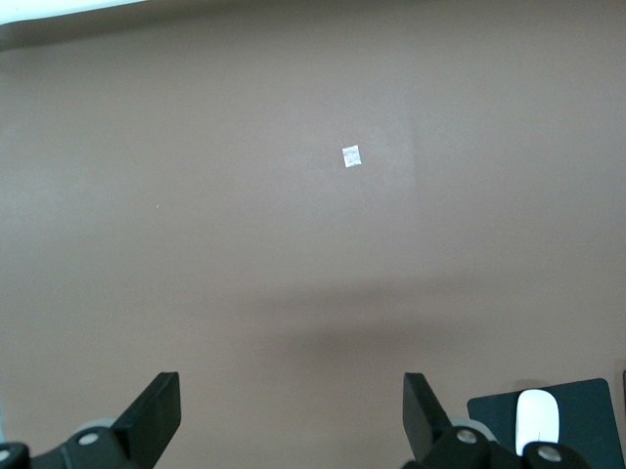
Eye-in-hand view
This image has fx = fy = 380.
**Question:** In this image, is the point at <406, 103> over 70 cm away from the camera? (yes/no)
**Answer:** No.

**Question:** Camera-to-point at <221, 197> range in centimetres?
**Answer:** 60.7

**Question:** What depth would a depth sensor at the camera report for the point at <232, 187> in centimetres?
**Answer:** 60.3

**Question:** How much distance lies between the point at <406, 103> and the point at <221, 197>, point to point in centimetres?
**Answer:** 31.9

